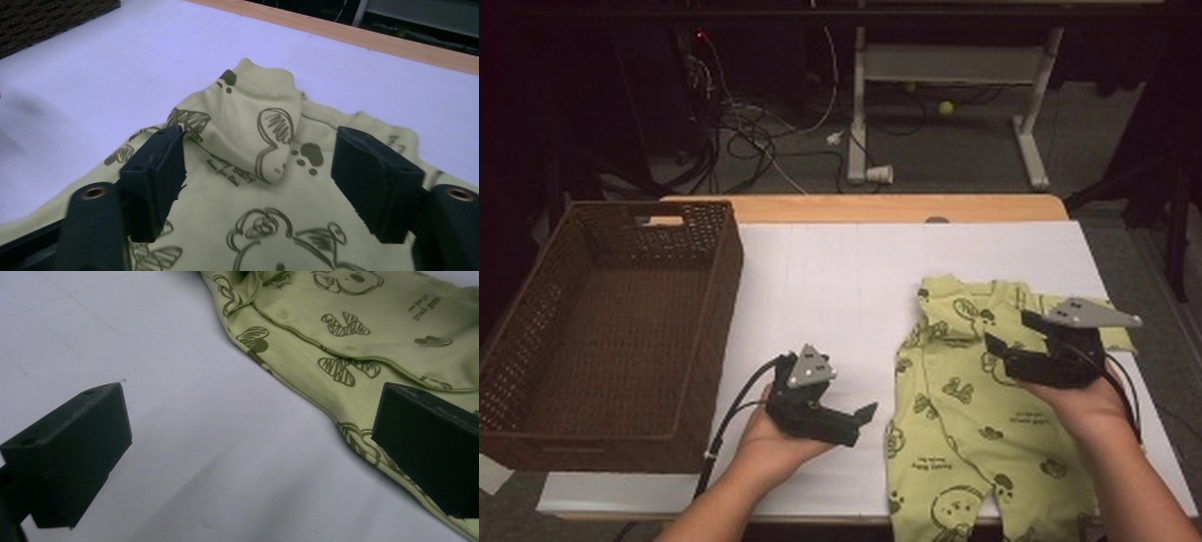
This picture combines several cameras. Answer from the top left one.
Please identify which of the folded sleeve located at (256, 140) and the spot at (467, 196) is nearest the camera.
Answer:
spot at (467, 196)
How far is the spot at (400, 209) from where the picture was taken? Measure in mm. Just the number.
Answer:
69
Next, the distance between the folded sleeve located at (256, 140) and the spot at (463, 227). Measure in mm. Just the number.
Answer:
151
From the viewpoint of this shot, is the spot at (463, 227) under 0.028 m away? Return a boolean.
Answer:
False
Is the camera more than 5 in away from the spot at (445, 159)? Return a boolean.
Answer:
True
